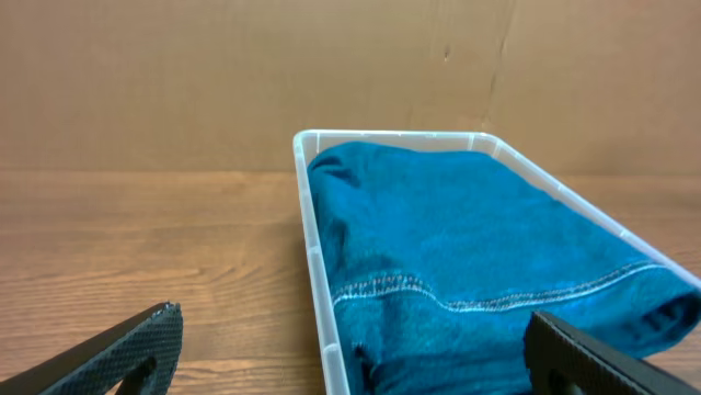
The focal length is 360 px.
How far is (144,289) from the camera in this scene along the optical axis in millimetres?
378

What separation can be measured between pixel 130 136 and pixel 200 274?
31.1 centimetres

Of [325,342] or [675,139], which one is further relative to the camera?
[675,139]

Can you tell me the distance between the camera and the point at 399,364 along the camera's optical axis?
0.20 metres

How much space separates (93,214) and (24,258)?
0.315 feet

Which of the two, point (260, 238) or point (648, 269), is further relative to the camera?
point (260, 238)

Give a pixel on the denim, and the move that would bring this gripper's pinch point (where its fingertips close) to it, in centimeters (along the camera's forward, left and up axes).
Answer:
[471,241], offset (19.7, -9.9, -0.2)

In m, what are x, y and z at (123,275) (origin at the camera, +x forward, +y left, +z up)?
(0.390, 0.254, -0.086)

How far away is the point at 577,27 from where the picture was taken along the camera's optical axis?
61.5cm

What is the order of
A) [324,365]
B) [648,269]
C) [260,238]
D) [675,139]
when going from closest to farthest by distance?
[324,365]
[648,269]
[260,238]
[675,139]

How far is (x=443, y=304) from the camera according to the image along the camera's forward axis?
21.6 centimetres

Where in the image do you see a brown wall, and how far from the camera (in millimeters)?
(328,76), 578 millimeters

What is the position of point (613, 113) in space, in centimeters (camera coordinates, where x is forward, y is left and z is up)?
(71.2, -52.9, 17.1)

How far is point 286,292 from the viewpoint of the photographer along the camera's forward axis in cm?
39.2

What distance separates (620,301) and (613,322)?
0.02 meters

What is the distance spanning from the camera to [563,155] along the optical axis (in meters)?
0.74

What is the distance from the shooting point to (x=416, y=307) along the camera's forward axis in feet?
0.65

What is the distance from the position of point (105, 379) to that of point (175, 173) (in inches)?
23.37

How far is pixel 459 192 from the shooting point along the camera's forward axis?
365 mm
